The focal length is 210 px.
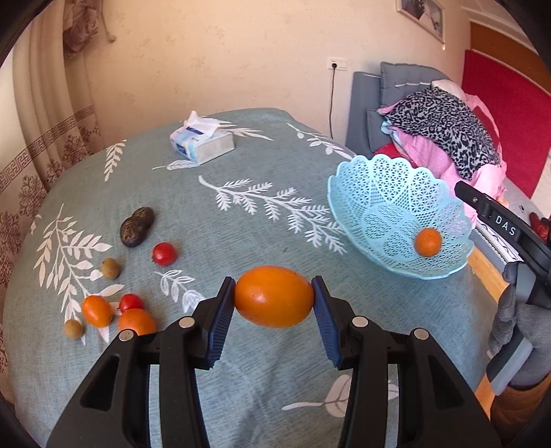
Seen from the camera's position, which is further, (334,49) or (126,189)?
(334,49)

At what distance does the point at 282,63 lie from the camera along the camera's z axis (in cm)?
100.5

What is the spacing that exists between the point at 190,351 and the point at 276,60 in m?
1.390

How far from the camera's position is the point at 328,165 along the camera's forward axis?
381mm

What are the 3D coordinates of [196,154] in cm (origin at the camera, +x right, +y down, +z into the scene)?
(-14.7, -13.9, 36.9)

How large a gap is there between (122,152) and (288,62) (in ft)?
3.669

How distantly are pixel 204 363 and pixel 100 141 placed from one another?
4.168ft

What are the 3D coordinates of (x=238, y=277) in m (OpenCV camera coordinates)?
(-0.039, 0.055, 0.227)

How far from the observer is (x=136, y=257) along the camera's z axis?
0.790 ft

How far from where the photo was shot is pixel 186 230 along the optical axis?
10.84 inches

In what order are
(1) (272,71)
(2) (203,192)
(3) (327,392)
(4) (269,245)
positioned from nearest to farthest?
(3) (327,392) → (4) (269,245) → (2) (203,192) → (1) (272,71)

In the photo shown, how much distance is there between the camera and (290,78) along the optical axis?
1.093 m

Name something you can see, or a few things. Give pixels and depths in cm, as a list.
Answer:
- dark wrinkled fruit (136, 227): 24.5 cm
- large orange fruit (274, 296): 9.8 cm
- tissue box (203, 143): 36.8 cm
- small orange (428, 242): 21.4 cm
- light-blue lattice basket (375, 193): 30.7 cm

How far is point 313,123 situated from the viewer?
139.3 cm

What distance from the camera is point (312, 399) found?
0.136 metres

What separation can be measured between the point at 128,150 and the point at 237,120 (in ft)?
1.022

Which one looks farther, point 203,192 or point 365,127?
point 365,127

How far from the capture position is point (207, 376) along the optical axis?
5.85 inches
